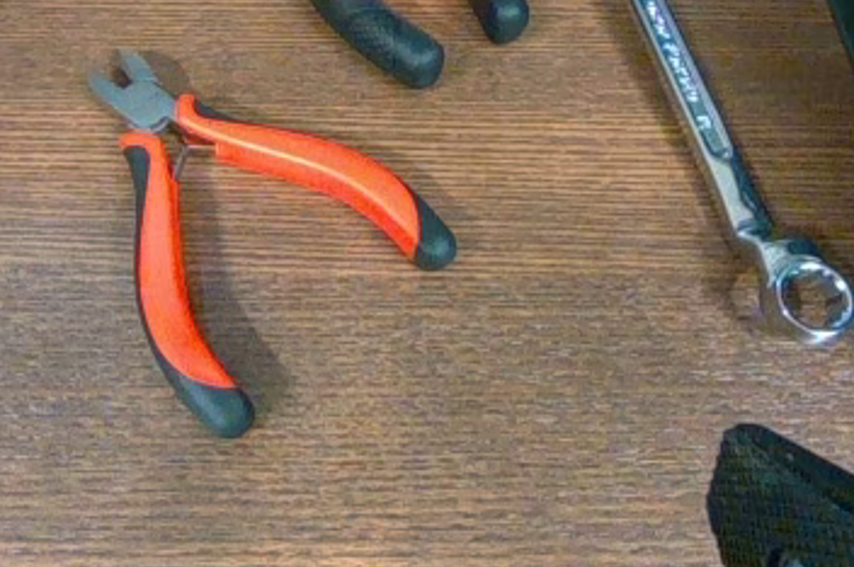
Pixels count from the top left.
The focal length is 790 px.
True or false: from the camera, it is false that the red pliers at [292, 156] is right of the wrench at [799, 279]? True
A vertical partition drawn in the image halfway between the red pliers at [292, 156] and the wrench at [799, 279] splits the picture in two. Which part holds the wrench at [799, 279]: left or right? Right
